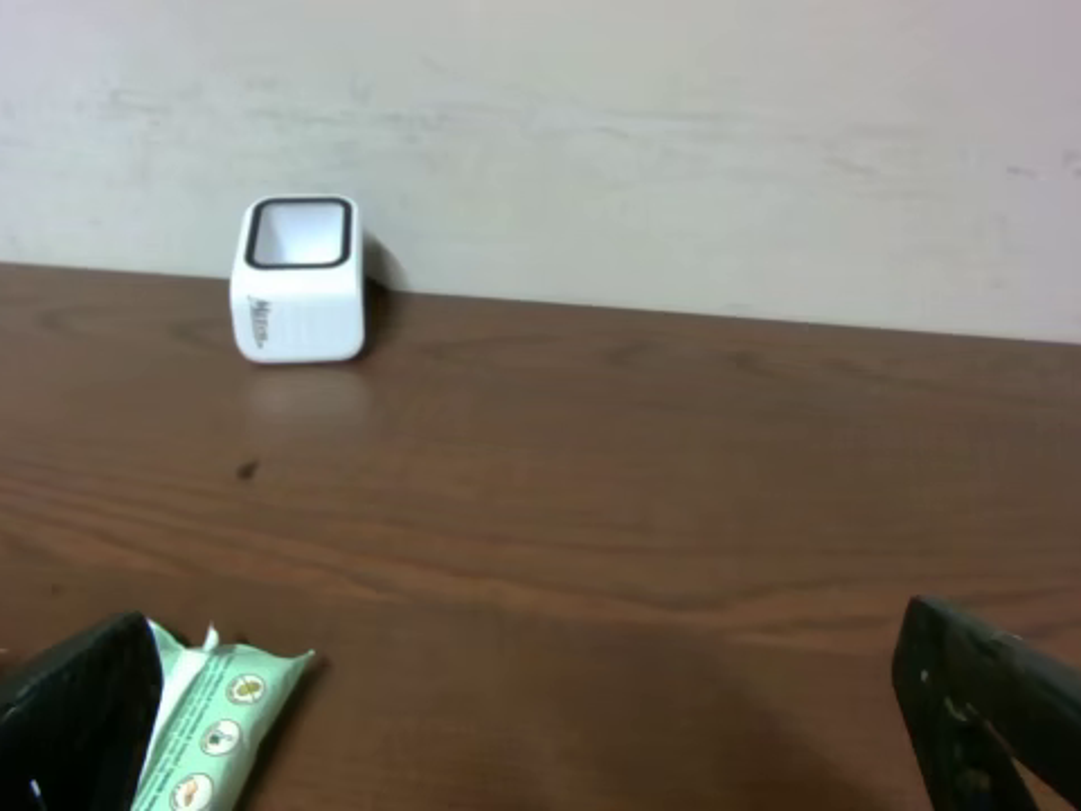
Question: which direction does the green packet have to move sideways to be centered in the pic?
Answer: right

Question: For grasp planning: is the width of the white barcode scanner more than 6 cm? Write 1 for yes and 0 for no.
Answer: 1

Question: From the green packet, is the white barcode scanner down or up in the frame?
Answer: up

